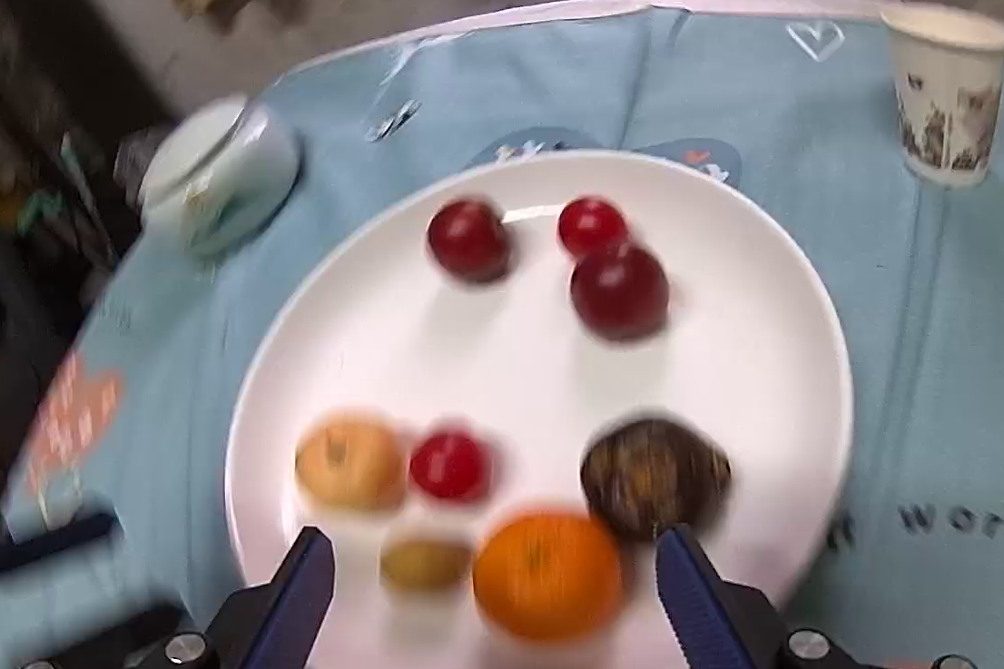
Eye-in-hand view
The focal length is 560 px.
[request] what's the real distance the paper cup at (937,144) to the orange-yellow fruit at (548,575)
a) 7.1 inches
b) 10.6 inches
[reply] b
[request] I'm trying to tell which is farther from the camera, the orange-yellow fruit at (548,575) or the paper cup.
a) the orange-yellow fruit
b) the paper cup
[reply] b
[request] What's the grasp width for the orange-yellow fruit at (548,575)?
a) 3.5 inches
b) 1.7 inches
[reply] b
